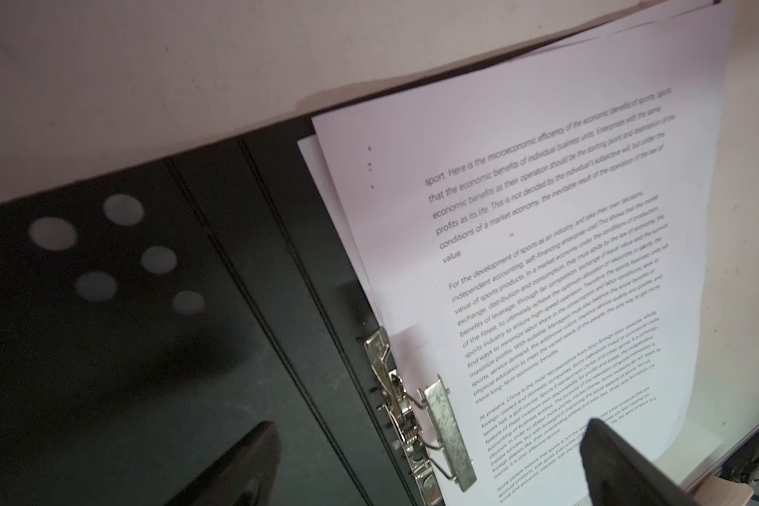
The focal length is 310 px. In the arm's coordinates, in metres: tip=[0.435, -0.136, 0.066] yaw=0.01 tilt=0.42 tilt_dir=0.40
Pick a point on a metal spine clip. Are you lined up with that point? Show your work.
Metal spine clip: pixel (400, 402)
Where the gripper would land: (380, 358)
Error right in the picture ≈ 0.009 m
Error up in the picture ≈ -0.025 m
Picture right, in the arm's axes = (cos(yaw), sin(yaw)) = (cos(0.01), sin(0.01)) = (1.000, 0.010)
Picture up, in the arm's axes = (-sin(yaw), cos(yaw)) = (-0.010, 1.000)
Move = error right × picture right + error up × picture up = 0.009 × (1.000, 0.010) + (-0.025) × (-0.010, 1.000) = (0.009, -0.025) m
Target = tip + move = (0.435, -0.136) + (0.009, -0.025) = (0.444, -0.161) m
Length of the move = √(0.009² + (-0.025)²) = 0.027 m
Lined up (within 0.02 m)? 0.027 ≥ 0.02, so no
